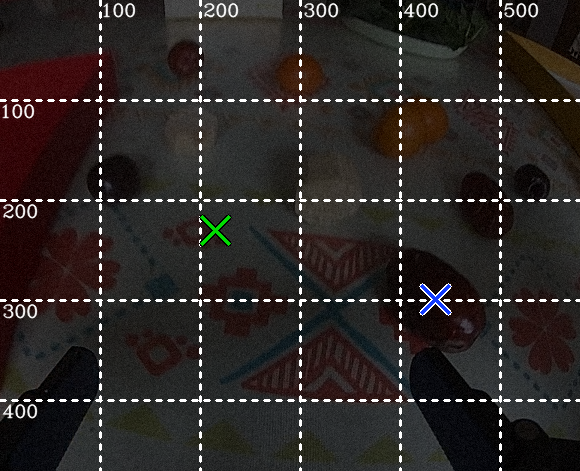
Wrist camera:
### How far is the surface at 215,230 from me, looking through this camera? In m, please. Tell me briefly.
From the viewpoint of this photo, the surface at 215,230 is 0.178 meters away.

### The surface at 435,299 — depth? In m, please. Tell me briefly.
From where the picture was taken, the surface at 435,299 is about 0.138 meters away.

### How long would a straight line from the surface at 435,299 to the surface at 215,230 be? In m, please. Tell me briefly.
A string stretched from the surface at 435,299 to the surface at 215,230 would measure 0.107 meters.

